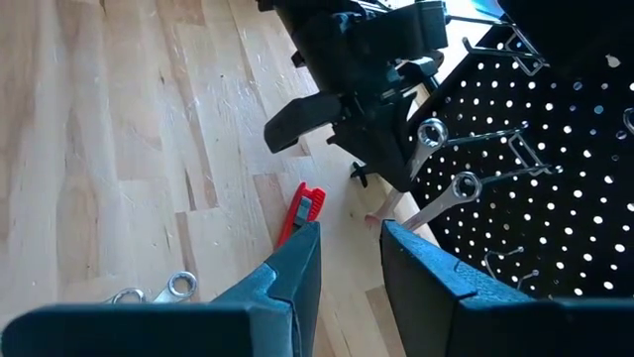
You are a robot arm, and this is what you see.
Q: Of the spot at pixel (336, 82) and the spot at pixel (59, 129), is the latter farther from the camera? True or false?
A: true
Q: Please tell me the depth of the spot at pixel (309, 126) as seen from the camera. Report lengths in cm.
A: 19.8 cm
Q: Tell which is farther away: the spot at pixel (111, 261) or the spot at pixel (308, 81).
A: the spot at pixel (308, 81)
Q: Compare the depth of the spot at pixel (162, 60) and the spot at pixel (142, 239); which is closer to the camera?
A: the spot at pixel (142, 239)
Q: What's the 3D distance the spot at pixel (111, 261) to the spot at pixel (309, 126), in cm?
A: 20.9 cm
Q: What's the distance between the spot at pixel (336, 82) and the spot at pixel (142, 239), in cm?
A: 21.8 cm
